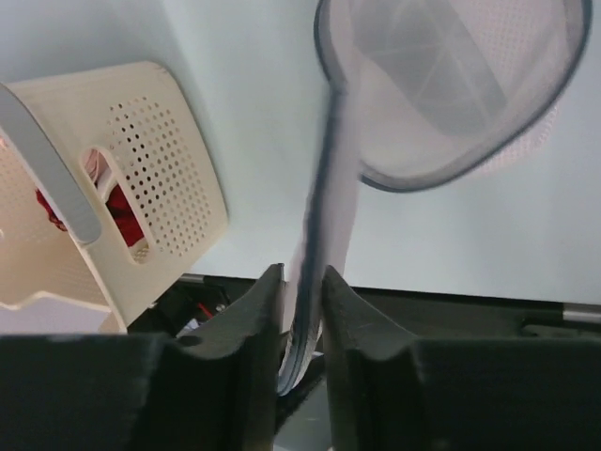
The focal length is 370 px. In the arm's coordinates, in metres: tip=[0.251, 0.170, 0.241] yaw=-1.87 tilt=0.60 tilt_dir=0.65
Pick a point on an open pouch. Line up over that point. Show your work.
Open pouch: at (452, 85)
Spot straight below the gripper: (425, 123)
Offset right in the image ≈ 0.015 m
Offset up in the image ≈ 0.033 m
Image right, in the arm's axes = (cos(yaw), sin(yaw)) = (cos(-1.87), sin(-1.87)) = (-0.295, -0.956)
Image up, in the arm's axes = (-sin(yaw), cos(yaw)) = (0.956, -0.295)
Move = offset right × image right + offset up × image up = 0.015 × (-0.295, -0.956) + 0.033 × (0.956, -0.295) = (0.027, -0.024) m
Target = tip + move = (0.251, 0.170) + (0.027, -0.024) = (0.278, 0.146) m
Length of the move = √(0.027² + (-0.024)²) = 0.036 m
Lined up before moving (within 0.02 m)? 0.036 ≥ 0.02, so no
